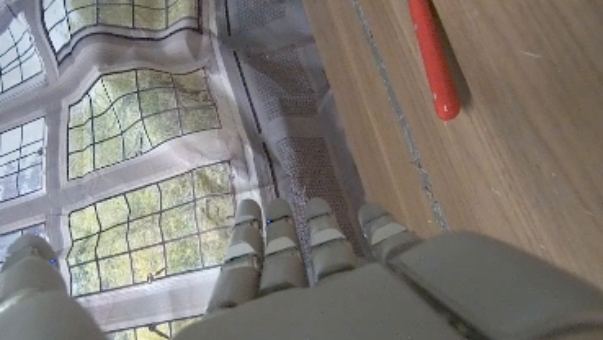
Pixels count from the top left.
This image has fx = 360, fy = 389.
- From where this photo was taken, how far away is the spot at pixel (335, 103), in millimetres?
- 716 mm.
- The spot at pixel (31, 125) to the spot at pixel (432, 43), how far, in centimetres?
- 81.1 cm.
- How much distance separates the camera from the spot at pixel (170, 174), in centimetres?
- 61.5 cm.
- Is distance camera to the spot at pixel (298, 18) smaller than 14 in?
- No.
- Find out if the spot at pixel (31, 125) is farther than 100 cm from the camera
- No.
